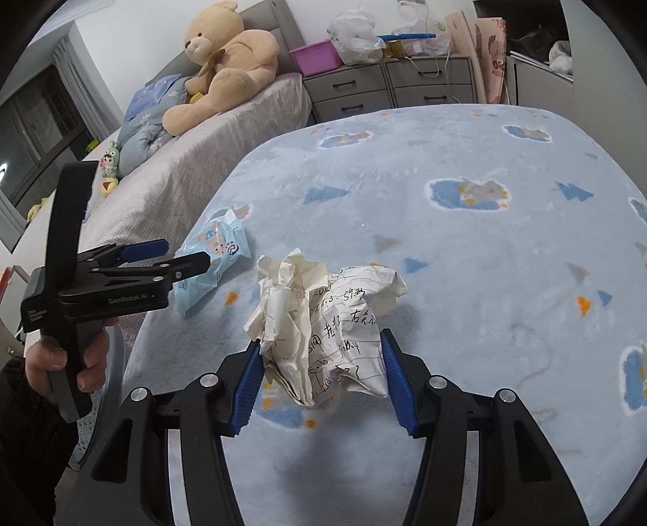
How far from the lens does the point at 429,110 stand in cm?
34.5

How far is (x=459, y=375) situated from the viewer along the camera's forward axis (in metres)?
0.12

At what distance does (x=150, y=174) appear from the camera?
0.53 metres

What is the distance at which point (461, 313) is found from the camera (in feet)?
0.47

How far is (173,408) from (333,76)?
147.0 centimetres

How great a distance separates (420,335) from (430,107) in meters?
0.42

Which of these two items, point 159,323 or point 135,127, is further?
point 135,127

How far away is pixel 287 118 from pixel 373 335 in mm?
1170

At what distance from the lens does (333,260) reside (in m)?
0.20

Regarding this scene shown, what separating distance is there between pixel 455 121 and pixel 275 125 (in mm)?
839

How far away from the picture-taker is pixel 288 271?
113 millimetres

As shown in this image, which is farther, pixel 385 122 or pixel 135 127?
pixel 135 127

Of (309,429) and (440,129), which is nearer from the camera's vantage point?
(309,429)

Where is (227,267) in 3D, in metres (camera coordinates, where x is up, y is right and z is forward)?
(0.004, -0.101, 0.248)

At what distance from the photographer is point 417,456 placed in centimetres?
10.0

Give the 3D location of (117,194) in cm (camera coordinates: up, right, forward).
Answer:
(32.0, -85.5, 72.5)

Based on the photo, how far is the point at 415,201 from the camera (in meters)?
0.22
